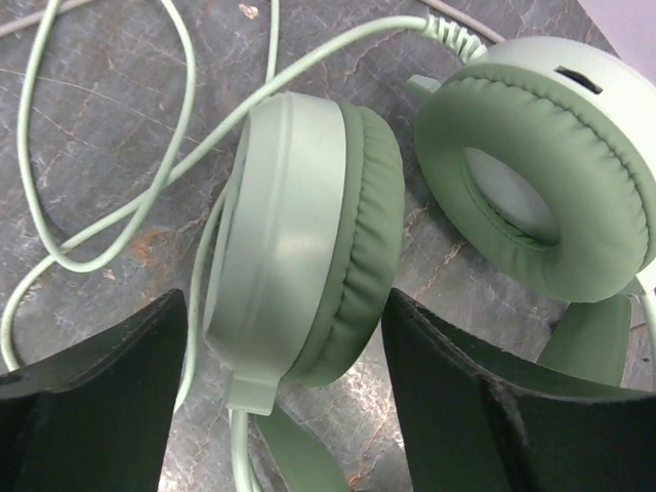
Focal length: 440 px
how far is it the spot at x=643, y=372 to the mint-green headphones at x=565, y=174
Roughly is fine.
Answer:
0.17 m
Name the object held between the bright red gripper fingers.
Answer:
The gripper fingers are black, not red; a headphone ear cup is between them.
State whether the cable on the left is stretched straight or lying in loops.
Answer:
Lying in loose loops
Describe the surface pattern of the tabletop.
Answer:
It is a mottled grey, stone-like surface with thin, dark, crack-like veins and a few brownish patches.
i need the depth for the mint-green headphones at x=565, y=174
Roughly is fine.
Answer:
0.14 m
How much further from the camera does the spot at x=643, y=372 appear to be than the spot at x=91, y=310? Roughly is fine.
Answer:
0.05 m
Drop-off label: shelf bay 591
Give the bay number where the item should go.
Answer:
Bay 591
